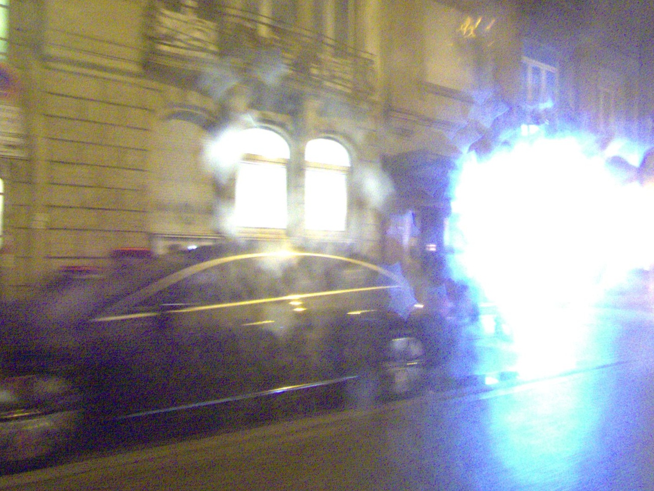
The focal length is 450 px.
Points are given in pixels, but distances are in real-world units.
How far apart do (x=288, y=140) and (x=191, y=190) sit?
211 centimetres

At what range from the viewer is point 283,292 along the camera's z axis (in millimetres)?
3956

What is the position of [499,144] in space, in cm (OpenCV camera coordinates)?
(440, -247, 1156)

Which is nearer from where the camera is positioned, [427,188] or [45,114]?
[45,114]

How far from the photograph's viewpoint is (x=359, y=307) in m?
4.21

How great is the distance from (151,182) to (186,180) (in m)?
0.60

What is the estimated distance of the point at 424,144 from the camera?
10148mm

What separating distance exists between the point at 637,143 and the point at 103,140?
52.4 ft

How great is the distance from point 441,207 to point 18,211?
811 cm

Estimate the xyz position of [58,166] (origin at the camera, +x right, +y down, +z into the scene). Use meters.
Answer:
(-3.88, -1.10, 6.38)

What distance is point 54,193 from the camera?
6.35 metres

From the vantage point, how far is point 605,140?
14.2 m

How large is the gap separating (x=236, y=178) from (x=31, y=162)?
3.13m

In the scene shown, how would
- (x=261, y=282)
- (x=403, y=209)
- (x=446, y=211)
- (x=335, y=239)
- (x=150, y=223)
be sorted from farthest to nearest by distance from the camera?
1. (x=446, y=211)
2. (x=403, y=209)
3. (x=335, y=239)
4. (x=150, y=223)
5. (x=261, y=282)

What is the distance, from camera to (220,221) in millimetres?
7749

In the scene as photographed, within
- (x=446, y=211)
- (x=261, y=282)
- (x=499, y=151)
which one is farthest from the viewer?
(x=499, y=151)

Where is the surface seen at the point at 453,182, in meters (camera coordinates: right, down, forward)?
(2.92, -1.38, 10.42)

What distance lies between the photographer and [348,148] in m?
9.29

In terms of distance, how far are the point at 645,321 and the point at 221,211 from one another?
29.8 feet

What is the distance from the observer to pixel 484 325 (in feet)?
28.6

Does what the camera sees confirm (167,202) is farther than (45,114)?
Yes

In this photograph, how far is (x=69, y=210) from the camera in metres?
6.42

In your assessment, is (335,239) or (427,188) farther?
(427,188)
